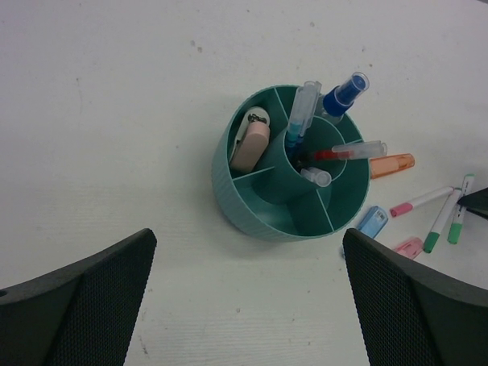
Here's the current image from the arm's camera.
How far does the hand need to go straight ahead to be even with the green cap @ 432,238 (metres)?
0.164 metres
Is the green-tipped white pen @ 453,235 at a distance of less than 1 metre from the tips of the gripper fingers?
yes
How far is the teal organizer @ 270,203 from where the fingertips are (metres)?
0.194 metres
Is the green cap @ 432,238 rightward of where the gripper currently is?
yes
